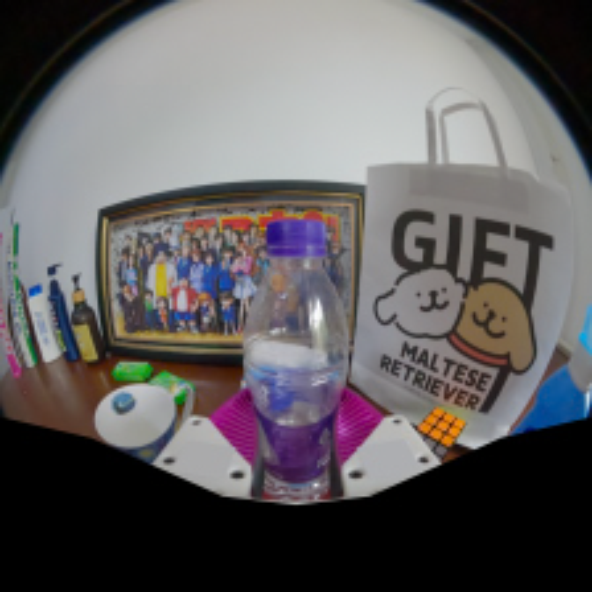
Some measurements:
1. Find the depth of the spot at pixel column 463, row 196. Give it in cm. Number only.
18.2
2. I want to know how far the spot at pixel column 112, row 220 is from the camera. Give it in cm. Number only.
36.7
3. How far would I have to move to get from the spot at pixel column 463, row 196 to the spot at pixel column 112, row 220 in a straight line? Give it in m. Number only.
0.626
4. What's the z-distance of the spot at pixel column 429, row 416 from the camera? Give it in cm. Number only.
21.0
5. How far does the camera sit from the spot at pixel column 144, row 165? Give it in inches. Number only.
15.5
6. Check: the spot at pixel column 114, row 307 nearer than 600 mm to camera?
yes
